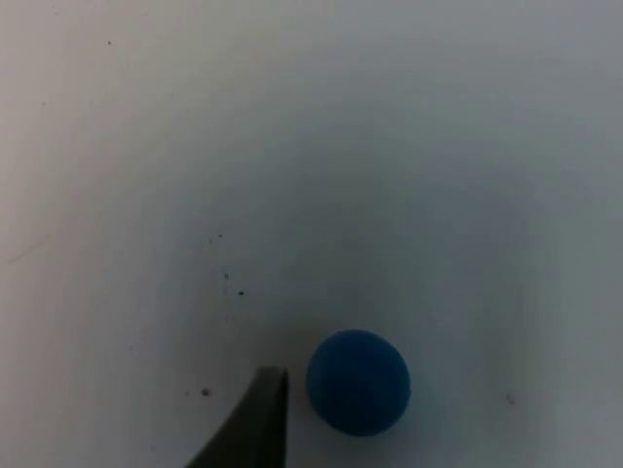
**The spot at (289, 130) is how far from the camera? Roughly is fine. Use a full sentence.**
The spot at (289, 130) appears at a camera distance of 30 cm.

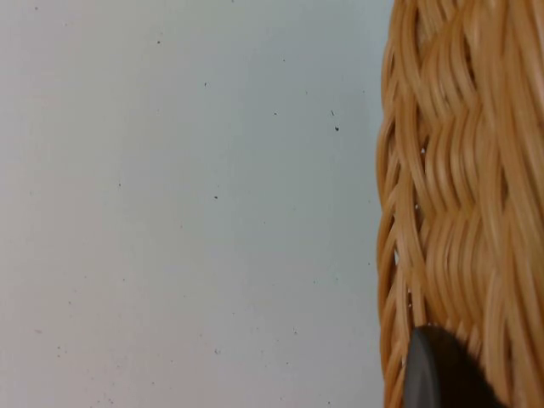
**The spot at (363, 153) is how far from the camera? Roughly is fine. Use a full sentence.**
The spot at (363, 153) appears at a camera distance of 34 cm.

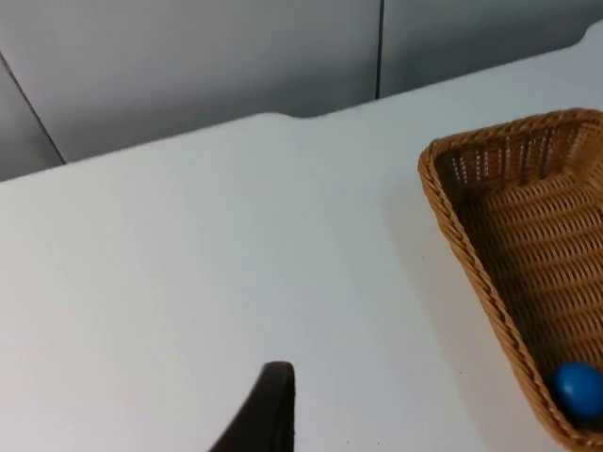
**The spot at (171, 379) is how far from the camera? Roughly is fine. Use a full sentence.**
The spot at (171, 379) appears at a camera distance of 48 cm.

